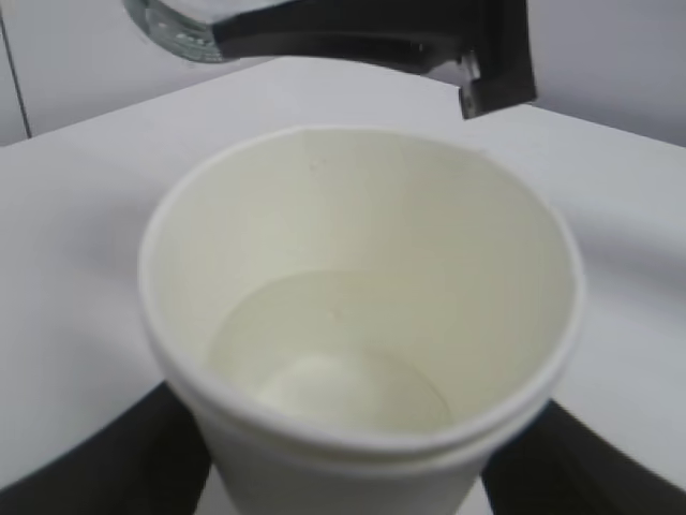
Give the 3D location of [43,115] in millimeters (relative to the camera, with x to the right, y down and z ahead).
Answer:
(-236, -98, 419)

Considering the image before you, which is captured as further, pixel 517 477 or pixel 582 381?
pixel 582 381

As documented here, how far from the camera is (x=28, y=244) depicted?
0.29 metres

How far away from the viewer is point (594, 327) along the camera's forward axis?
28.2cm

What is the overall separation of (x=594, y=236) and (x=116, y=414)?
1.027ft

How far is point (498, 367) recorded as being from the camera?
0.11 meters

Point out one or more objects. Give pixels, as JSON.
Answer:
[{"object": "cup", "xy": [358, 322]}]

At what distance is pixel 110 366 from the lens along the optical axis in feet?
0.74

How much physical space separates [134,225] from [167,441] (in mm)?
250

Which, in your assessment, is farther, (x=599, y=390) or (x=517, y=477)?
(x=599, y=390)

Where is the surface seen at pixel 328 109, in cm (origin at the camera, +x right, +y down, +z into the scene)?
(-1.5, -13.0, 52.7)

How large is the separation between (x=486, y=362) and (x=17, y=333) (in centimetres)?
21.2

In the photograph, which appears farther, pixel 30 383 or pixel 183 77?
pixel 183 77

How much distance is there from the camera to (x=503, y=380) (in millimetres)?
106

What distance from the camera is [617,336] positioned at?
0.28 meters

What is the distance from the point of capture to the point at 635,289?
31.6 cm

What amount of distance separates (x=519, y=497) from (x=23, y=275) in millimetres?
261

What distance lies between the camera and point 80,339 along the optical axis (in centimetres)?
23.6
